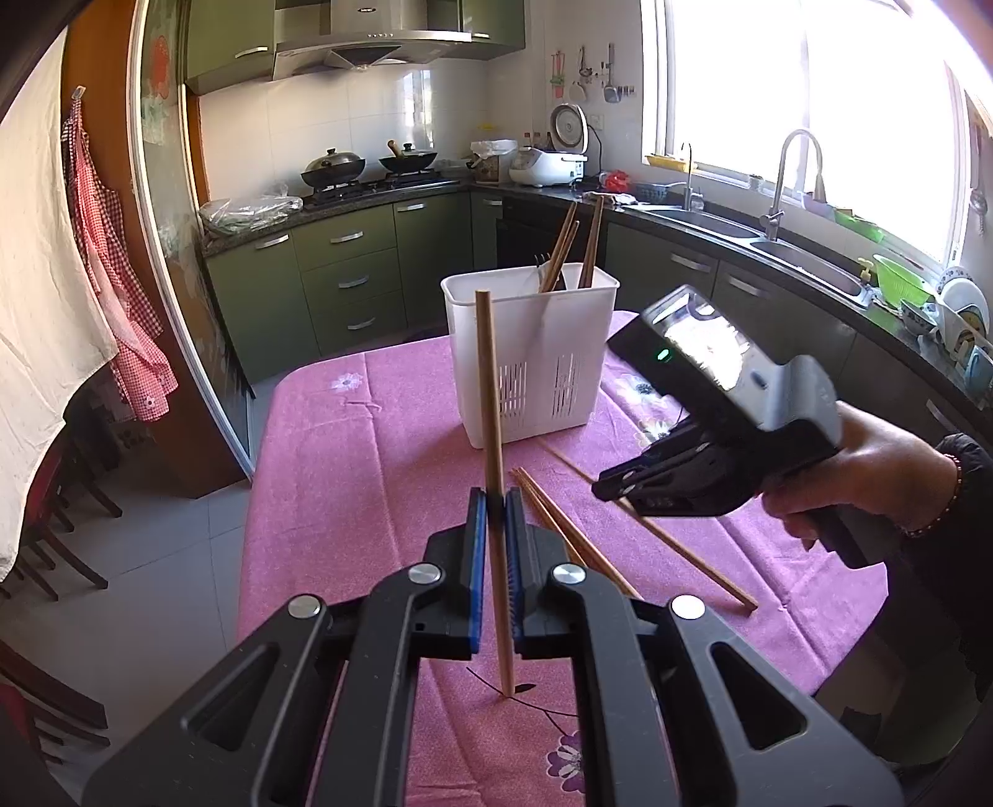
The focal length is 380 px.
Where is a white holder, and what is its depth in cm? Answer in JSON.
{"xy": [527, 348], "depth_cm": 30.7}
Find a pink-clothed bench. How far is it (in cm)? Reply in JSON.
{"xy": [372, 460], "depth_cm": 36.2}
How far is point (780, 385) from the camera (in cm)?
15.8
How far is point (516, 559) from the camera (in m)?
0.087
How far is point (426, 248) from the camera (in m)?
1.701
